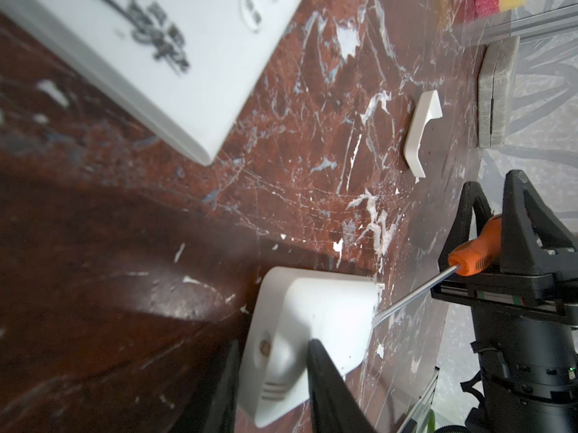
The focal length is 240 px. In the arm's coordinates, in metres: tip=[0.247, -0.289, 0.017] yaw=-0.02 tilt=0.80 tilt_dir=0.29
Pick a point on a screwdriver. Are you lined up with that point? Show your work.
Screwdriver: pixel (475, 253)
Where the gripper would land if lowered straight down: (269, 356)
Gap right in the image ≈ 0.196 m
Gap up in the image ≈ -0.004 m
Image right, in the arm's axes = (cos(yaw), sin(yaw)) = (cos(-0.02), sin(-0.02)) = (1.000, -0.020)
Image up, in the arm's axes = (-sin(yaw), cos(yaw)) = (0.020, 1.000)
Move = gap right · image right + gap up · image up = 0.196 · (1.000, -0.020) + (-0.004) · (0.020, 1.000) = (0.196, -0.008) m
Goal = tip + move = (0.247, -0.289) + (0.196, -0.008) = (0.443, -0.297) m
Distance to move = √(0.196² + (-0.008)²) = 0.196 m
Lined up (within 0.02 m)? 0.196 ≥ 0.02, so no
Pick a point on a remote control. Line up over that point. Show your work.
Remote control: pixel (323, 315)
Where the gripper would land if lowered straight down: (269, 356)
Gap right in the image ≈ 0.025 m
Gap up in the image ≈ 0.008 m
Image right, in the arm's axes = (cos(yaw), sin(yaw)) = (cos(-0.02), sin(-0.02)) = (1.000, -0.020)
Image up, in the arm's axes = (-sin(yaw), cos(yaw)) = (0.020, 1.000)
Move = gap right · image right + gap up · image up = 0.025 · (1.000, -0.020) + 0.008 · (0.020, 1.000) = (0.025, 0.007) m
Goal = tip + move = (0.247, -0.289) + (0.025, 0.007) = (0.272, -0.282) m
Distance to move = √(0.025² + 0.007²) = 0.026 m
Lined up before the move (within 0.02 m)? 0.026 ≥ 0.02, so no
